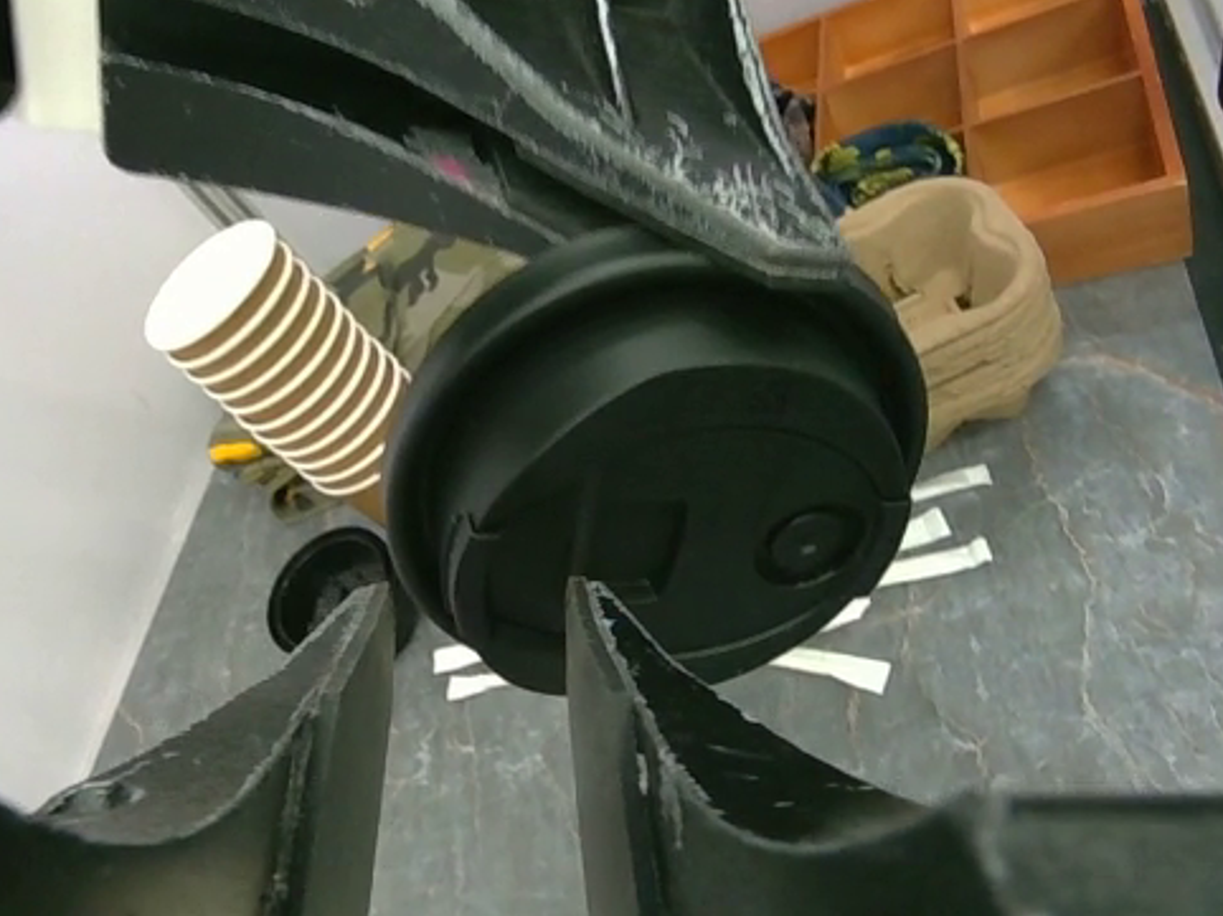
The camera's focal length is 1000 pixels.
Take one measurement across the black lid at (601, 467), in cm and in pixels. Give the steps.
Real size ≈ 8.0 cm
Opposite edges: (404, 417), (898, 544)
Apparent size = √((898 − 404)² + (544 − 417)²) = 510 px
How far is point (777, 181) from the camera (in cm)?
13.9
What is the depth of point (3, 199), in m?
0.752
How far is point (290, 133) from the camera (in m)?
0.164
